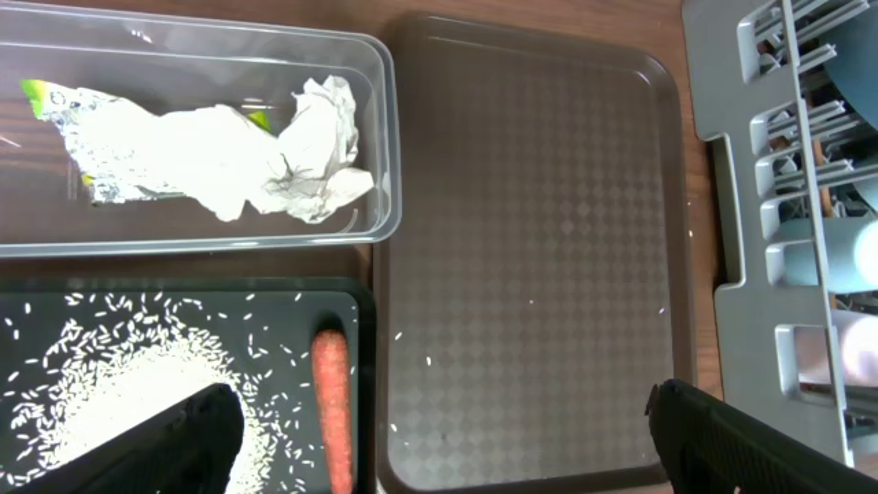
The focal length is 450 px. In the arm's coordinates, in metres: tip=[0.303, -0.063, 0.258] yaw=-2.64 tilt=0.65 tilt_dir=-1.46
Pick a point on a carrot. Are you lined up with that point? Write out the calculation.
Carrot: pixel (331, 345)
Spot straight below the gripper: (344, 335)
Gap right in the image: about -0.011 m
Gap up in the image: about -0.004 m
Image right, in the arm's axes = (cos(yaw), sin(yaw)) = (cos(-2.64), sin(-2.64)) = (-0.877, -0.481)
Image up, in the arm's axes = (-sin(yaw), cos(yaw)) = (0.481, -0.877)
Move = gap right * image right + gap up * image up = -0.011 * (-0.877, -0.481) + (-0.004) * (0.481, -0.877) = (0.008, 0.009) m
New position = tip + move = (0.303, -0.063) + (0.008, 0.009) = (0.311, -0.054) m
Length of the move = sqrt(0.008^2 + 0.009^2) = 0.012 m
Lined up (within 0.02 m)? 0.012 < 0.02, so yes
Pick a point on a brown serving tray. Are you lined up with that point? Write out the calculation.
Brown serving tray: pixel (531, 262)
Spot straight below the gripper: (344, 335)
Gap right in the image: about 0.162 m
Gap up in the image: about 0.064 m
Image right, in the arm's axes = (cos(yaw), sin(yaw)) = (cos(-2.64), sin(-2.64)) = (-0.877, -0.481)
Image up, in the arm's axes = (-sin(yaw), cos(yaw)) = (0.481, -0.877)
Move = gap right * image right + gap up * image up = 0.162 * (-0.877, -0.481) + 0.064 * (0.481, -0.877) = (-0.111, -0.134) m
New position = tip + move = (0.303, -0.063) + (-0.111, -0.134) = (0.192, -0.197) m
Length of the move = sqrt((-0.111)^2 + (-0.134)^2) = 0.174 m
Lined up (within 0.02 m)? 0.174 >= 0.02, so no
